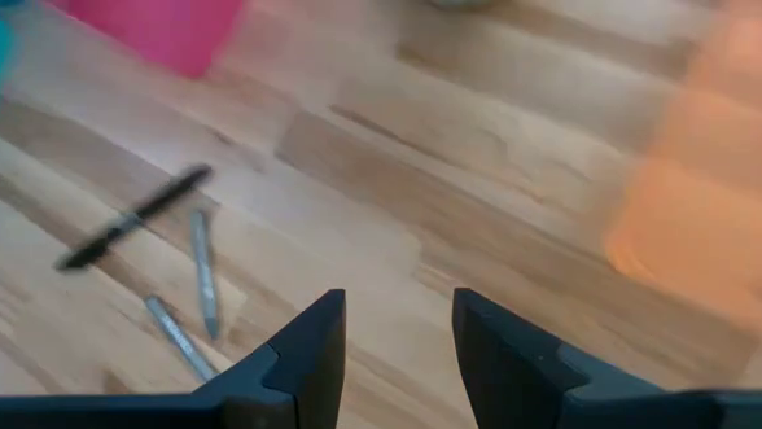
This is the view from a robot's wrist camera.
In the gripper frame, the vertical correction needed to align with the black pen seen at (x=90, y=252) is 2.6 inches down.
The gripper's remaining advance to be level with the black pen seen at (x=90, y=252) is 7.5 inches.
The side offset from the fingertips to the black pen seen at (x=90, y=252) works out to 8.5 inches left.
